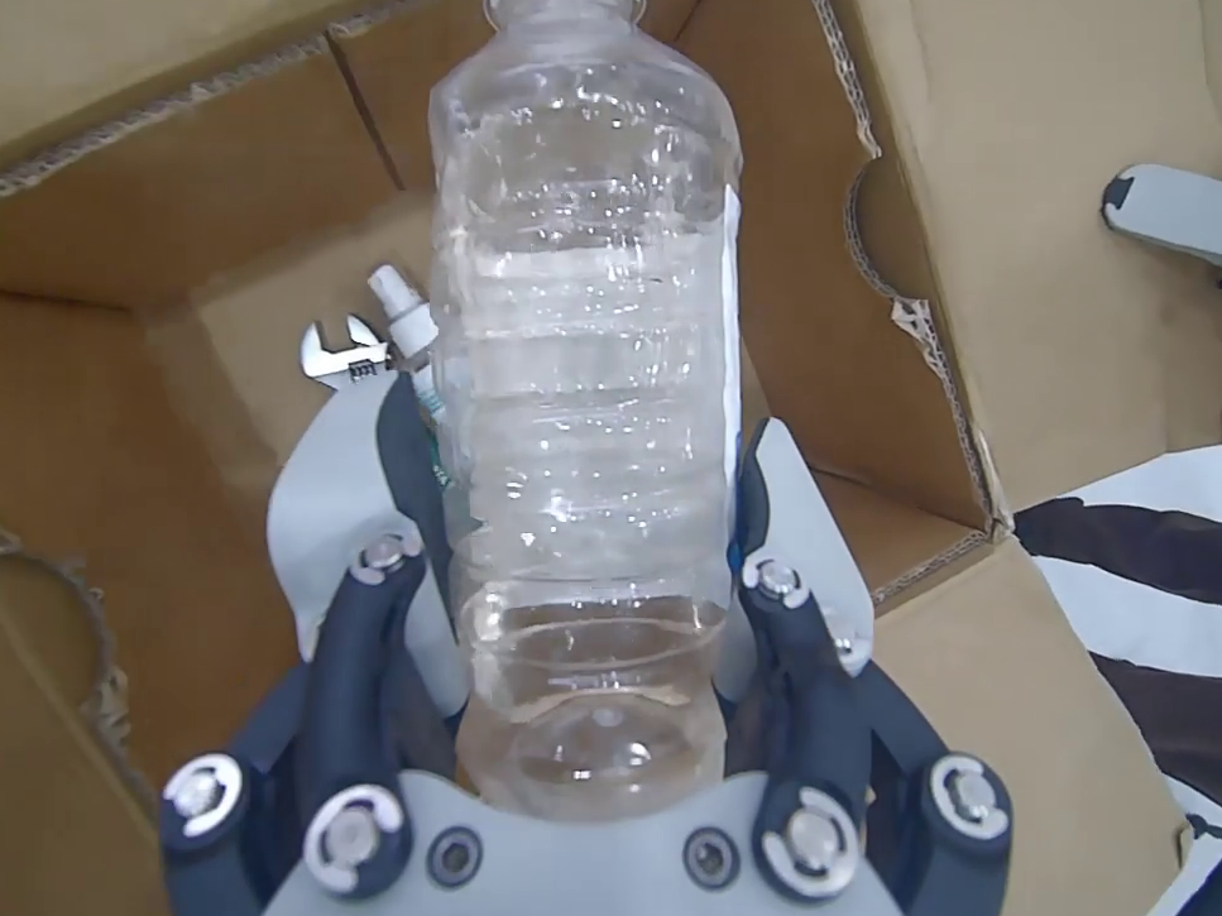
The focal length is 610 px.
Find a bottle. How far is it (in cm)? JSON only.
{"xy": [586, 154], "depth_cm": 9.6}
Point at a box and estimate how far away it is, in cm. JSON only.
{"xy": [142, 29], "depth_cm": 15.1}
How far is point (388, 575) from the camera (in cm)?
8.8
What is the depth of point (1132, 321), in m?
0.194
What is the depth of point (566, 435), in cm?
10.0
